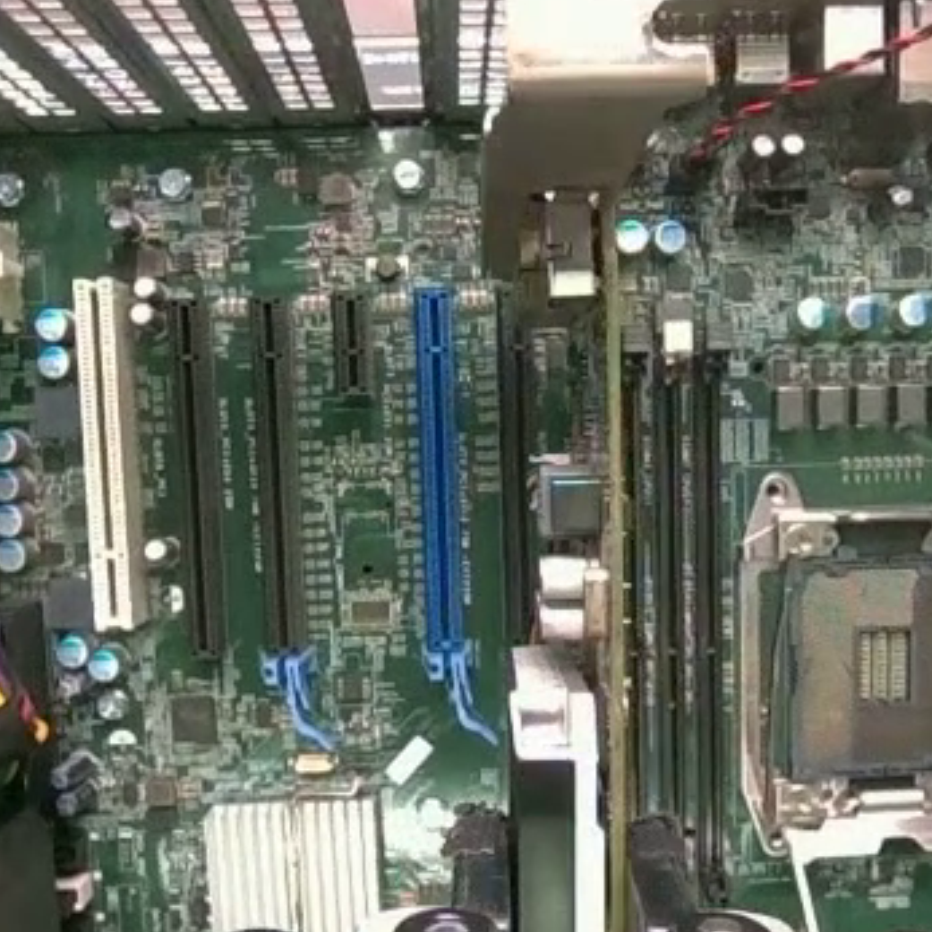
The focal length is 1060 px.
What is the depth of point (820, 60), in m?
0.25
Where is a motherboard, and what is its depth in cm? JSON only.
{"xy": [291, 546], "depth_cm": 27.0}
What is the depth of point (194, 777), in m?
0.28
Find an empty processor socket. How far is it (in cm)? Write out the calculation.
Position in the image: (879, 662)
Edge pixels: (886, 565), (886, 772)
Span in the image = 772 - 565 = 207 px
Actual span ≈ 5.6 cm
Distance from the camera = focal length * actual span / span in the image = 1060 * 5.6 / 207 = 28.7 cm
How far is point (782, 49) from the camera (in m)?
0.25
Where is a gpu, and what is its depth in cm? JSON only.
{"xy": [557, 761], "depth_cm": 13.5}
